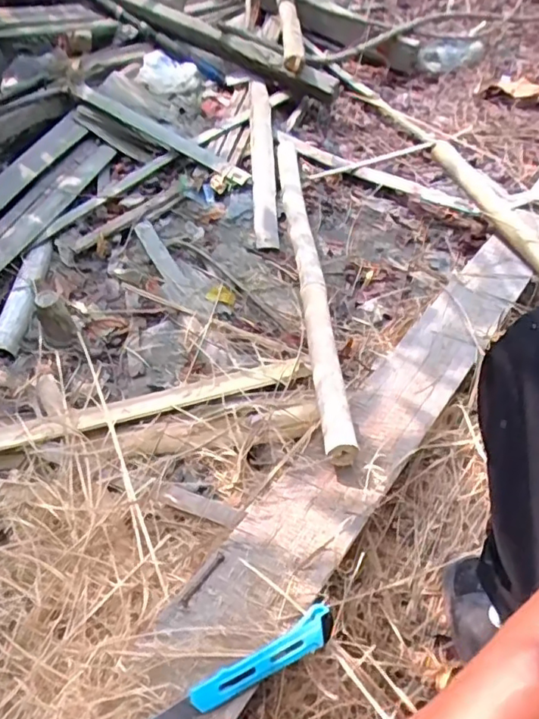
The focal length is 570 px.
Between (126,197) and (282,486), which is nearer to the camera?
(282,486)

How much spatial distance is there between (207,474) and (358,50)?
4.534 ft

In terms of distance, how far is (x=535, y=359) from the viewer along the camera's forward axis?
18.03 inches

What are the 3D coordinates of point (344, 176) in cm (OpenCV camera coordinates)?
(16.5, -40.4, 125.7)

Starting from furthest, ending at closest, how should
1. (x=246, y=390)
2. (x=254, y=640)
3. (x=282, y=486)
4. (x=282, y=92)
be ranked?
(x=282, y=92), (x=246, y=390), (x=282, y=486), (x=254, y=640)

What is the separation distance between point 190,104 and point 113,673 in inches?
53.10

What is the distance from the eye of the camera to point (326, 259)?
42.95 inches

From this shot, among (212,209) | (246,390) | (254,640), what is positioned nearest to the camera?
(254,640)

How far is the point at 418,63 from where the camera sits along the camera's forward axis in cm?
164.6

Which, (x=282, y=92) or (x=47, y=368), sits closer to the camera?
(x=47, y=368)

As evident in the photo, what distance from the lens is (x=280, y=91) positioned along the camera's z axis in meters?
1.488

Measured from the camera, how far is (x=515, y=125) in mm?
1394

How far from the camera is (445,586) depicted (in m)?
0.692

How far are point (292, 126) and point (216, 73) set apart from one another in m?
0.301

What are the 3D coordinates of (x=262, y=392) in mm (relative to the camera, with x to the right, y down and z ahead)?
(-11, 49, 848)

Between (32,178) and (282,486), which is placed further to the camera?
(32,178)

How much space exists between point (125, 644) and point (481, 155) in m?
1.227

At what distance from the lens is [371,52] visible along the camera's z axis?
1.629 m

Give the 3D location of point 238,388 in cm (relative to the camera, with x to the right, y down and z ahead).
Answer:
(-4.6, 4.3, 84.8)

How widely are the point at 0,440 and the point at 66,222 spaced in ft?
1.710

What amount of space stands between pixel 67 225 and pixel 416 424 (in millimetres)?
804

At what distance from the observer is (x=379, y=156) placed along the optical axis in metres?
1.327

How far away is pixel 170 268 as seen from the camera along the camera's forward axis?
104.5cm
